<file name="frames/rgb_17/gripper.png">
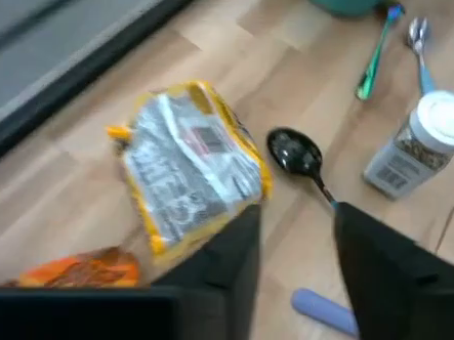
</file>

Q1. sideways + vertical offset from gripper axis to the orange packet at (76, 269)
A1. 133 millimetres to the left, 84 millimetres down

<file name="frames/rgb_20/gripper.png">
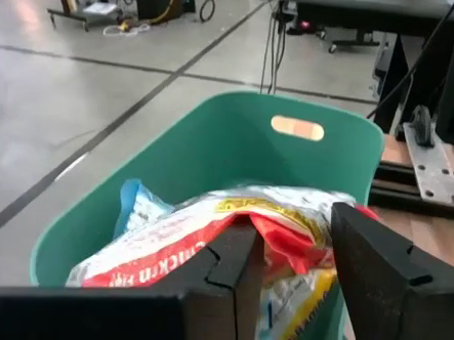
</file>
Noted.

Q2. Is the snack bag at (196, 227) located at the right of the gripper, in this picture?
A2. Nope

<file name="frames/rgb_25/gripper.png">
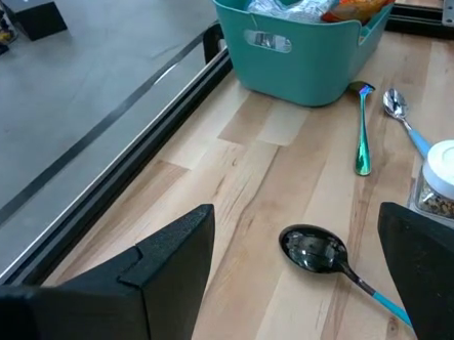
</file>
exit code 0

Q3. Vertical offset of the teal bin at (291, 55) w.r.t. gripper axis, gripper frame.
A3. 37 millimetres up

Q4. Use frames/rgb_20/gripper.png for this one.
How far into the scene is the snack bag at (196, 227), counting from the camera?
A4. 97 millimetres

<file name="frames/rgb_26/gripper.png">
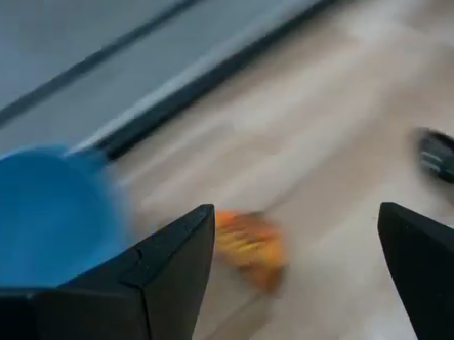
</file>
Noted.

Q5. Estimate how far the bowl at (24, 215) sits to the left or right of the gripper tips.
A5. 219 millimetres to the left

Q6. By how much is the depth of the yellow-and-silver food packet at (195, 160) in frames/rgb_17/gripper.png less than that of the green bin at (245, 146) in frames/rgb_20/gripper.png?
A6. 123 millimetres

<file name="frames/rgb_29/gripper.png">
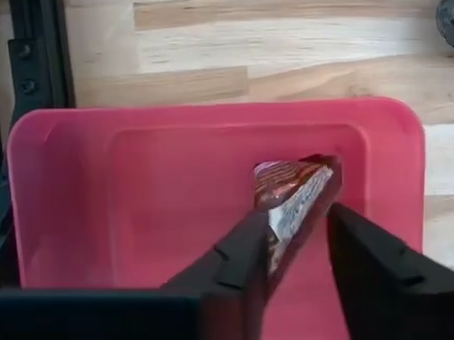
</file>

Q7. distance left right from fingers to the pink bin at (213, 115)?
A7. 44 millimetres to the left

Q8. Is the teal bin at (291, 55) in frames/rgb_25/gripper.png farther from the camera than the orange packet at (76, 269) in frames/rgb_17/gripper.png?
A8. Yep

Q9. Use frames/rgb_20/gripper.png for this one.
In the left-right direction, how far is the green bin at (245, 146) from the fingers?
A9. 38 millimetres to the left

